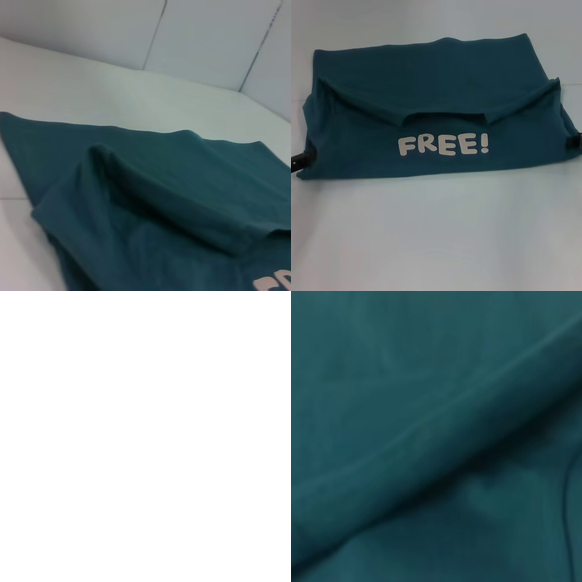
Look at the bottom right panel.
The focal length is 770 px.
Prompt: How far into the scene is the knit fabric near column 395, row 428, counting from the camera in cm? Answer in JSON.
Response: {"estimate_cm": 33.6}

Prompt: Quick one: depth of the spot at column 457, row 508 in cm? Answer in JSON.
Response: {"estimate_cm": 29.4}

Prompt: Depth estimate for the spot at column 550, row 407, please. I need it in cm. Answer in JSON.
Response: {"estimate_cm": 30.8}

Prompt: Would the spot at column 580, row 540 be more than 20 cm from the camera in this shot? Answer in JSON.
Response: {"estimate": true}

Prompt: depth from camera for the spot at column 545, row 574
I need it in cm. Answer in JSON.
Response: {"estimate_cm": 26.0}

